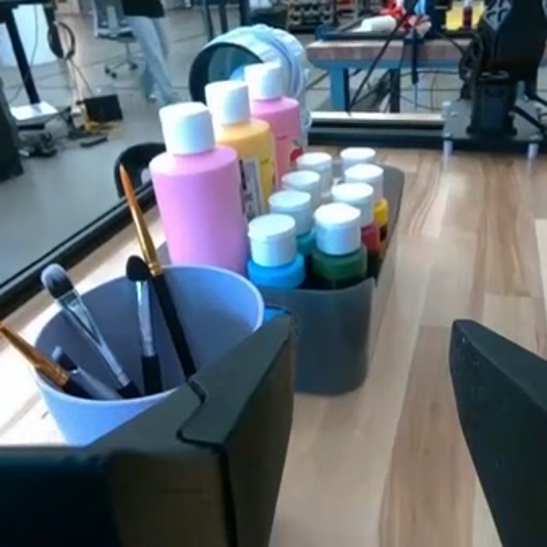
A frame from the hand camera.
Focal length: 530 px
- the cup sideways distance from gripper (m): left 0.053
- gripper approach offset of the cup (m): 0.090
